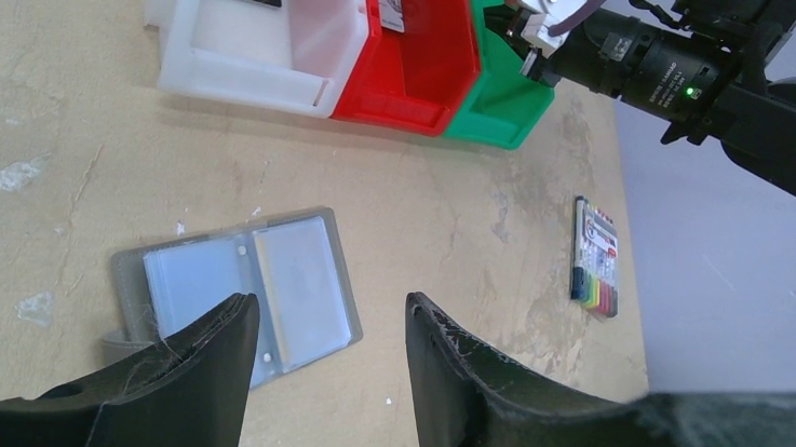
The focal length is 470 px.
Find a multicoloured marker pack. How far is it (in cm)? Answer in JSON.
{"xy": [596, 257], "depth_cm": 61.2}
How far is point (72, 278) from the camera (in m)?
0.245
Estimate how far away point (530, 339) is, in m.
0.508
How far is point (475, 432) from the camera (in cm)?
6.8
